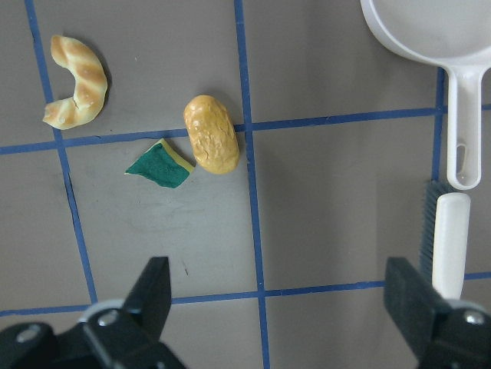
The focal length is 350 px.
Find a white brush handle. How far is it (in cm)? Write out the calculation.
Location: (453, 205)
Edges: (433, 244), (466, 247)
Size in the image = sqrt((466 - 433)^2 + (247 - 244)^2) = 33 px
Actual size: about 3.8 cm
Distance = focal length * actual size / size in the image = 350 * 3.8 / 33 = 40.3 cm
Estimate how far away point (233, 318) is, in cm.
48.8
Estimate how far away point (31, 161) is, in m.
0.445
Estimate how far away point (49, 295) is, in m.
0.478
